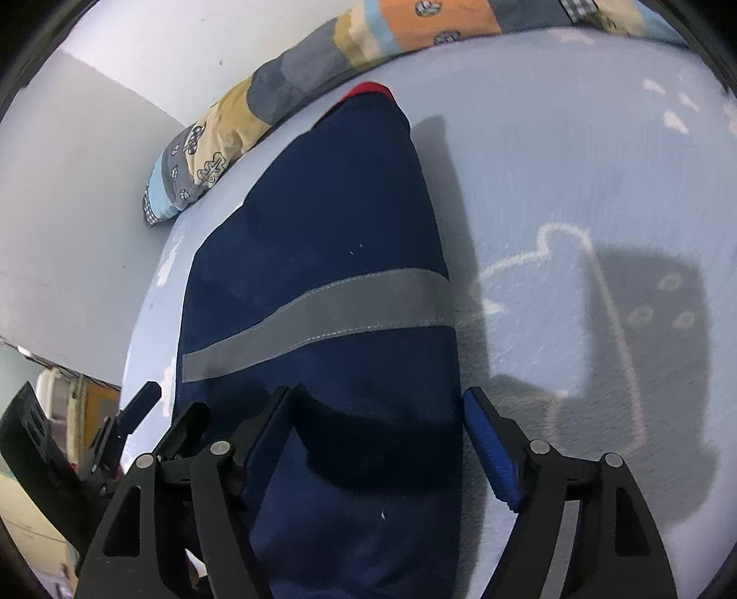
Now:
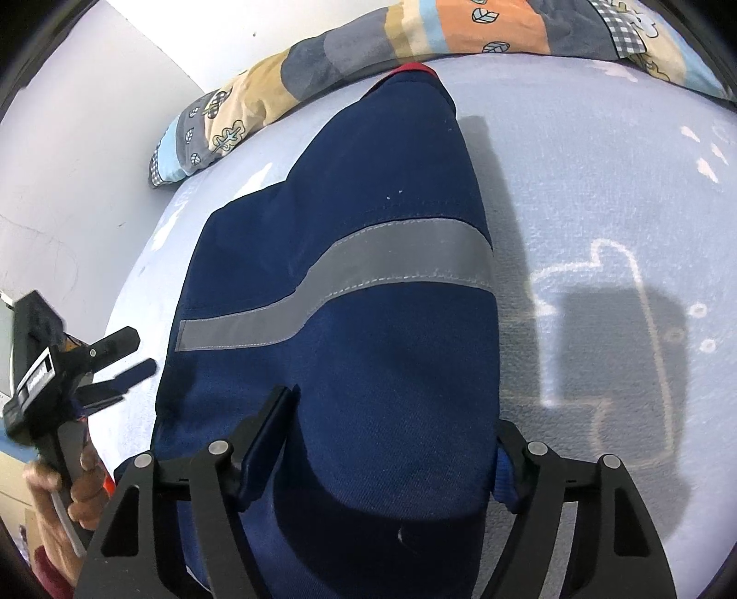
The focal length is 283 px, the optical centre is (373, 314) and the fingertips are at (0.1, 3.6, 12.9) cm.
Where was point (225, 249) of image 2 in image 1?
[209, 282]
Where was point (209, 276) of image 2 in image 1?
[200, 309]
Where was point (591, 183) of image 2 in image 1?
[541, 167]
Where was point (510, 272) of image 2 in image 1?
[455, 276]
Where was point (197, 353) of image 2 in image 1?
[199, 382]
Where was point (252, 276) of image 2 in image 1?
[231, 305]
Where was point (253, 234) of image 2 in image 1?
[228, 266]
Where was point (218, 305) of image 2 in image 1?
[208, 335]
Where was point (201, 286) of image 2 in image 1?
[194, 320]
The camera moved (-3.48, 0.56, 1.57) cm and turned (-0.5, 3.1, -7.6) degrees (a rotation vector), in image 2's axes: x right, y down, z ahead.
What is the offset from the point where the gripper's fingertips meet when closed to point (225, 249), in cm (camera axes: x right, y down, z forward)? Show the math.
In image 1: (209, 282)
Lens distortion: too large to triangulate
Depth by eye ≈ 18.5 cm
Right of the camera ≈ -11.0 cm
Down from the camera ≈ -4.9 cm
Offset = (right, down, depth) - fingertips = (-11.0, -4.9, 18.5) - (0.1, 3.6, 12.9) = (-11.1, -8.5, 5.6) cm
Between the fingers? no
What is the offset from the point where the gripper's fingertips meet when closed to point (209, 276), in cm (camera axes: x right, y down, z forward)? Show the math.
In image 1: (200, 309)
Lens distortion: too large to triangulate
Depth by eye ≈ 18.0 cm
Right of the camera ≈ -11.9 cm
Down from the camera ≈ -2.8 cm
Offset = (right, down, depth) - fingertips = (-11.9, -2.8, 18.0) - (0.1, 3.6, 12.9) = (-12.0, -6.4, 5.1) cm
Between the fingers? no
